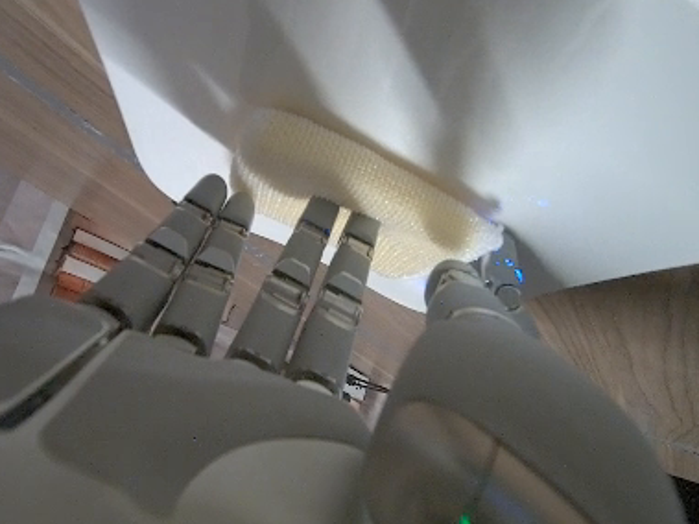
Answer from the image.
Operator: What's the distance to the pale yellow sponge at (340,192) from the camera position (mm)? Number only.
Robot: 140
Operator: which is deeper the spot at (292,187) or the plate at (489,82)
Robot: spot at (292,187)
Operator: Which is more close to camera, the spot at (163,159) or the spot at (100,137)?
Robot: spot at (163,159)
